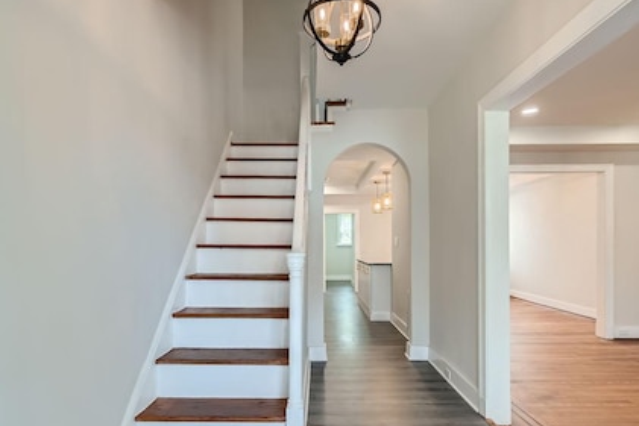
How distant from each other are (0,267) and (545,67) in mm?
2432

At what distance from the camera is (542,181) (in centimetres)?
807

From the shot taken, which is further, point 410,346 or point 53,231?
point 410,346

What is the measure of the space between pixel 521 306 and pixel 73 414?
26.7 ft

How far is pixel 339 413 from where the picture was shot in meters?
2.71

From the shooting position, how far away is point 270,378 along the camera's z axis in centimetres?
201

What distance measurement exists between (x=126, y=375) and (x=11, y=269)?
870mm

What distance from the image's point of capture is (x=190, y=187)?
9.25ft

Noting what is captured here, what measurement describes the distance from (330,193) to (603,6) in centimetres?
847

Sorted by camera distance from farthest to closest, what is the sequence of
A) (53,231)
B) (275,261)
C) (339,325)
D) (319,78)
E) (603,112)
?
1. (339,325)
2. (603,112)
3. (319,78)
4. (275,261)
5. (53,231)

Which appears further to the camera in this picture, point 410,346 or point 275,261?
point 410,346

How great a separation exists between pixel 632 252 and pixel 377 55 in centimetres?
442

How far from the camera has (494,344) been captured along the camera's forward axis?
260cm

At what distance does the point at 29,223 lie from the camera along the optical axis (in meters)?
1.20

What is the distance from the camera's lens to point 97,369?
154cm

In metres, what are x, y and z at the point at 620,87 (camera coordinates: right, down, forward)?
(2.60, -1.07, 3.60)

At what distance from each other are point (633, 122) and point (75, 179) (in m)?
5.51

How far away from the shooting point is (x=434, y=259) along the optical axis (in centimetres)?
388

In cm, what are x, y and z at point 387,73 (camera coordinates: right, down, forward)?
(55, -111, 335)

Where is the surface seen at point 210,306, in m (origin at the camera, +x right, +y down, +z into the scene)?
(-0.72, 0.63, 2.59)

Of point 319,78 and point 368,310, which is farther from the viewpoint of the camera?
point 368,310

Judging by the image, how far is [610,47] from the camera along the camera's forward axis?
9.50 feet

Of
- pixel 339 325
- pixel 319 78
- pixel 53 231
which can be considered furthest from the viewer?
pixel 339 325
